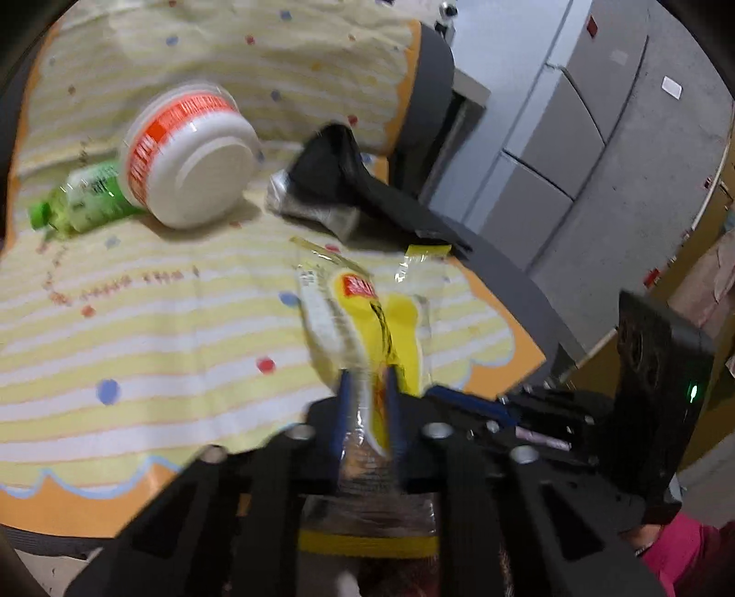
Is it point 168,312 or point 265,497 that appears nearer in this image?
point 265,497

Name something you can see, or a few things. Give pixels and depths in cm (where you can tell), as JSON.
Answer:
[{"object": "silver packet", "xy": [312, 211], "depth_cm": 27.8}, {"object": "yellow printed snack wrapper", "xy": [400, 322]}, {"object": "orange band", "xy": [155, 130]}, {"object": "green bottle", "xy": [83, 202]}]

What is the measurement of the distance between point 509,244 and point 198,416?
86.7cm

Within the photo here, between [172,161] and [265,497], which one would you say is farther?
[172,161]

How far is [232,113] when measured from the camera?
17.7 cm

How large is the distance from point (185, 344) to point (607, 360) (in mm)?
1161

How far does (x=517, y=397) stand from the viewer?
159 millimetres

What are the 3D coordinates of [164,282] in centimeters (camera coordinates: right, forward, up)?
(-14.5, 16.4, 1.9)

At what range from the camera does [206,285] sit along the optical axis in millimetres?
177

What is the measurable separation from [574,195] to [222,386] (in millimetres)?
1115

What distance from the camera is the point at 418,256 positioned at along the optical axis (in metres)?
0.322

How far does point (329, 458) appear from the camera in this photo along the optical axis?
0.070 m

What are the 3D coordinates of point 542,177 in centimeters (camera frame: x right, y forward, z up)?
(46.6, 58.6, 34.9)

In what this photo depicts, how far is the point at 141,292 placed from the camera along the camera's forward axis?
151 millimetres

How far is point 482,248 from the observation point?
40.0cm

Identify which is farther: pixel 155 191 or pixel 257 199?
pixel 257 199

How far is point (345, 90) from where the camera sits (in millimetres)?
299

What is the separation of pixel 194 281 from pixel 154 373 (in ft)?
0.258
